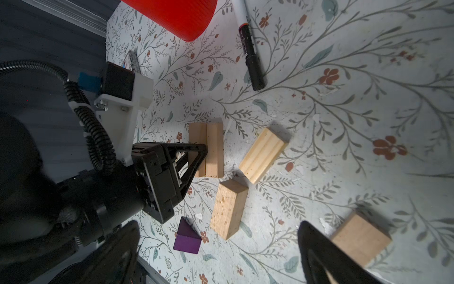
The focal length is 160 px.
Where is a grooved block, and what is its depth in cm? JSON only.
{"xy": [261, 155], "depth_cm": 18.5}
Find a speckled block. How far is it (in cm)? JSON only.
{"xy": [228, 209], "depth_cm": 19.5}
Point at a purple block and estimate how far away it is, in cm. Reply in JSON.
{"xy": [188, 236], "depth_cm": 25.8}
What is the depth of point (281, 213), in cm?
18.2
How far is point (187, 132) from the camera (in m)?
0.292
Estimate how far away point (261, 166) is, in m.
0.185
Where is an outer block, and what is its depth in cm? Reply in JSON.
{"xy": [360, 238], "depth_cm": 13.0}
